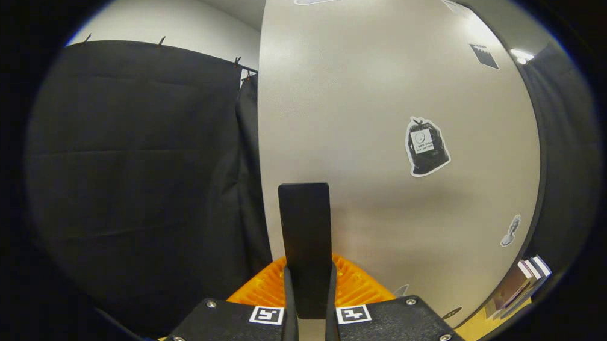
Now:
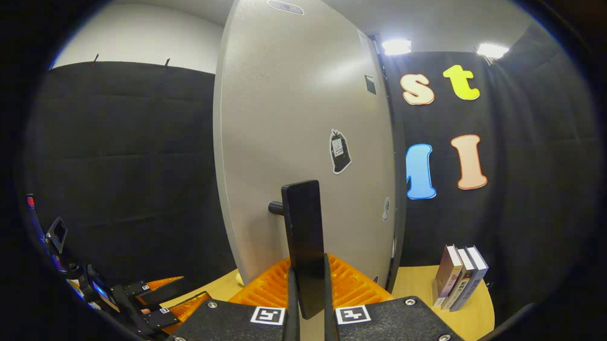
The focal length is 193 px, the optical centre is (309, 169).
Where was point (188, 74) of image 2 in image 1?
[184, 54]
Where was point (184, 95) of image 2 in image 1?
[181, 81]
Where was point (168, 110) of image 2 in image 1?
[162, 98]
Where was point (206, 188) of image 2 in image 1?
[205, 190]
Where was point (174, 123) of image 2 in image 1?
[167, 113]
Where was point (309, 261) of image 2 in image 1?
on the gripper
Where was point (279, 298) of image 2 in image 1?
on the gripper
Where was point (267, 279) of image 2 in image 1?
on the gripper
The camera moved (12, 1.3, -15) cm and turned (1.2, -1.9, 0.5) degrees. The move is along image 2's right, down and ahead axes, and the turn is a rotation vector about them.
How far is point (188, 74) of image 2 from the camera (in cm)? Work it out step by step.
In image 1: (184, 54)
Lens distortion: too large to triangulate
Depth ≈ 91.7 cm
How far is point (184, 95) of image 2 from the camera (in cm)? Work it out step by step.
In image 1: (181, 81)
Lens distortion: too large to triangulate
Depth ≈ 92.3 cm
